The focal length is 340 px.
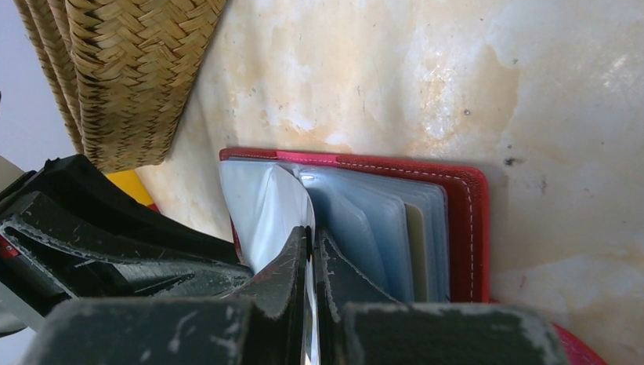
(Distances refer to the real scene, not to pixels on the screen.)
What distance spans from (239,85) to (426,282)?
0.130 meters

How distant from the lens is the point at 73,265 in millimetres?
169

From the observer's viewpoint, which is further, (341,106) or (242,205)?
(242,205)

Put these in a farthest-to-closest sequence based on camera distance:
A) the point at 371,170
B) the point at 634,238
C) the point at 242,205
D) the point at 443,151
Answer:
the point at 242,205 → the point at 371,170 → the point at 443,151 → the point at 634,238

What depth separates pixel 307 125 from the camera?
14.3 centimetres

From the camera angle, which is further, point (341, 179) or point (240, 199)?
point (240, 199)

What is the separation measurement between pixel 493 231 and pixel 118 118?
21.4cm

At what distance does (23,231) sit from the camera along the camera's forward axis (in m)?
0.148

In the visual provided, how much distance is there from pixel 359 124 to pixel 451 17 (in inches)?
1.78

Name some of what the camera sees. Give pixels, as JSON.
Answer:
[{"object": "clear sleeves", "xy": [359, 230]}]

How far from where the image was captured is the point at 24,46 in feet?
1.786

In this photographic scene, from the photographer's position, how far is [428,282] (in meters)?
0.109

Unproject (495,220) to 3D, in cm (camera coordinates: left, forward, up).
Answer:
(-4.8, 9.3, -1.1)

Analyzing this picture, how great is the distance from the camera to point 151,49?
0.522 feet

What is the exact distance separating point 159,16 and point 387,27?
10.1 centimetres

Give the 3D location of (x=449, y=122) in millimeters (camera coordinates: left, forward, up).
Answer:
(-36, 95, 17)

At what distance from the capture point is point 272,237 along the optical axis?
0.190 m

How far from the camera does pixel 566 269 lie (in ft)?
0.272
